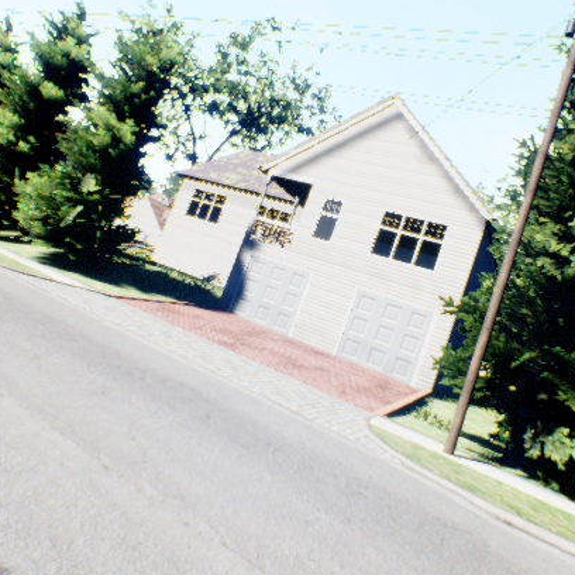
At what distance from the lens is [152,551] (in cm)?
324

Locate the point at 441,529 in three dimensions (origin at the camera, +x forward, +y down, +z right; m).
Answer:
(5.27, 2.82, 1.83)

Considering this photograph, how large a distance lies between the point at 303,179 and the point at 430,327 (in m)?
8.82

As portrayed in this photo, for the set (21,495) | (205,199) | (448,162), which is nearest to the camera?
(21,495)

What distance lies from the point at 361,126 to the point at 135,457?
18.1m

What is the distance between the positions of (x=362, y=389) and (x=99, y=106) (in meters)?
14.6

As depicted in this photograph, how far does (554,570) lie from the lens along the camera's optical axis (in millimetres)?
5218

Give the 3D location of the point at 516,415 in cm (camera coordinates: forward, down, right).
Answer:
(1075, 313, 567)

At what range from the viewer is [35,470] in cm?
379

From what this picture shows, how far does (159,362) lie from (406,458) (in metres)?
4.73

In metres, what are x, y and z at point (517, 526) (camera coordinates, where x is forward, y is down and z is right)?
(6.30, 3.39, 3.30)

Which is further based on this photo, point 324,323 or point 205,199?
point 205,199

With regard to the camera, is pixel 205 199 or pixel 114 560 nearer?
pixel 114 560

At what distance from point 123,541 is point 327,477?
9.88ft

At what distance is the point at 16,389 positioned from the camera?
5255mm

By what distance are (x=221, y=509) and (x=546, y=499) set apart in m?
6.92

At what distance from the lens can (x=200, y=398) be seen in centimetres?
731

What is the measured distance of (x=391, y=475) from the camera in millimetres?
6632

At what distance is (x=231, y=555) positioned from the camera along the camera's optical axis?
346 centimetres

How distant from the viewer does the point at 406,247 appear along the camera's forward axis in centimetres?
2581

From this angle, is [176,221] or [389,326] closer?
[389,326]

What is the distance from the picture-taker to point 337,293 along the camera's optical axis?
61.0 feet

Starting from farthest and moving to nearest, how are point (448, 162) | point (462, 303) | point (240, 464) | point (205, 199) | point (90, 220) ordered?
point (205, 199)
point (90, 220)
point (448, 162)
point (462, 303)
point (240, 464)
